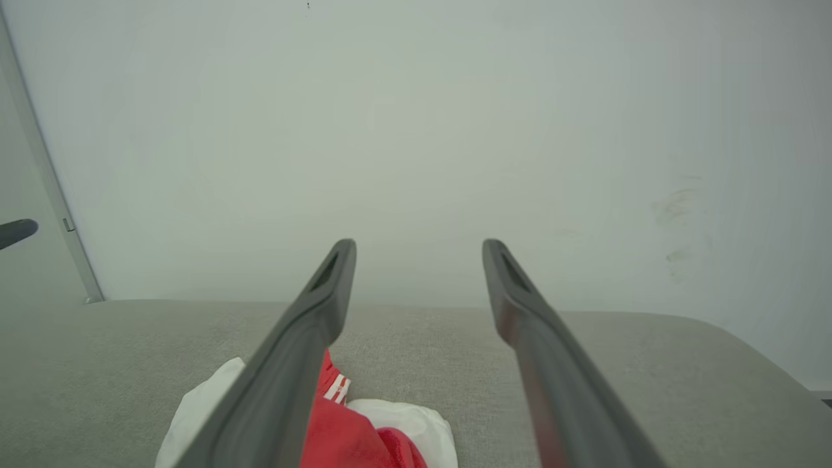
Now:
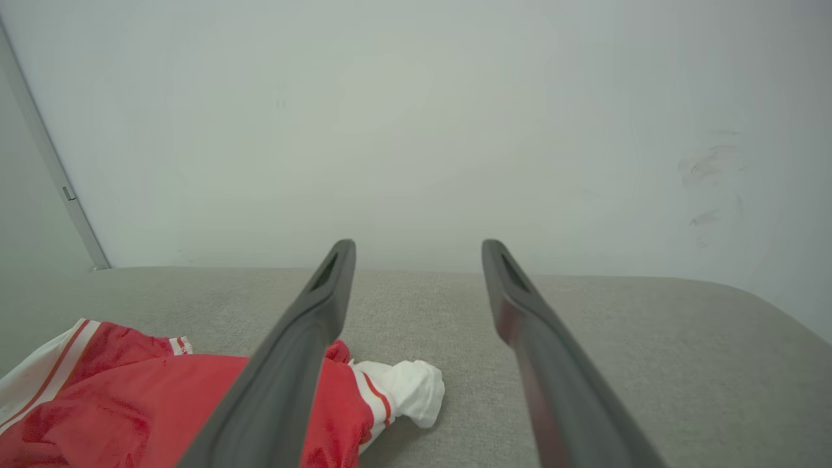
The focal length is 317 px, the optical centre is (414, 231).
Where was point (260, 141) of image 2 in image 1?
[261, 180]
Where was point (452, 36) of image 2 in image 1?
[441, 91]
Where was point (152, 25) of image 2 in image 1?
[164, 72]
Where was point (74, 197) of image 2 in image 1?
[73, 228]
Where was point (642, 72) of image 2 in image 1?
[612, 125]
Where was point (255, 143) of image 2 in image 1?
[256, 182]
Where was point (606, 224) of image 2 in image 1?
[586, 261]
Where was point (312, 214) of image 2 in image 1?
[308, 249]
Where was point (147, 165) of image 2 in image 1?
[149, 200]
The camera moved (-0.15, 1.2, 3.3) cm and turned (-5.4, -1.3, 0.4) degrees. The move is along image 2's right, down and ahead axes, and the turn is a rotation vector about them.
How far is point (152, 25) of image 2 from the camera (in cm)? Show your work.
In image 1: (164, 72)
Lens distortion: too large to triangulate
Estimated depth: about 57.3 cm
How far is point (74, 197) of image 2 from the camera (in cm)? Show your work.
In image 1: (73, 228)
Lens distortion: too large to triangulate
Estimated depth: about 76.4 cm
